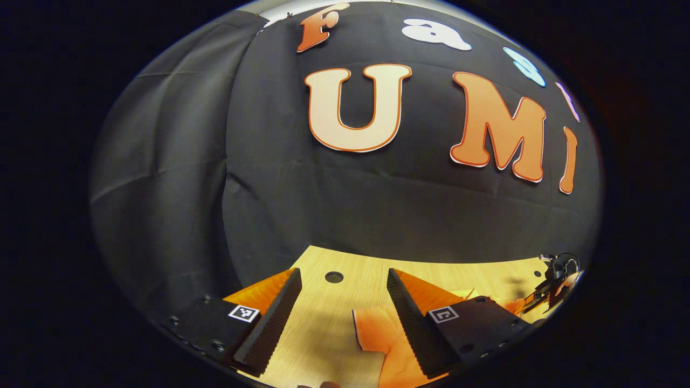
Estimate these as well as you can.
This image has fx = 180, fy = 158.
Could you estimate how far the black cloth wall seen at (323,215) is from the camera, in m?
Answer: About 0.560m from the camera.
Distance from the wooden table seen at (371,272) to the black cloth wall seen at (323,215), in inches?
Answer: I'd say 10.2in.
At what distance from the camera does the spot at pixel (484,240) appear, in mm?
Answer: It's 451mm away.
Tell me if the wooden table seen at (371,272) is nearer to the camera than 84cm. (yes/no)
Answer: yes
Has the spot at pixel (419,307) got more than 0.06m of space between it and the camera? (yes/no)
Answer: yes
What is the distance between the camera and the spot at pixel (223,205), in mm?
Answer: I'd say 492mm.
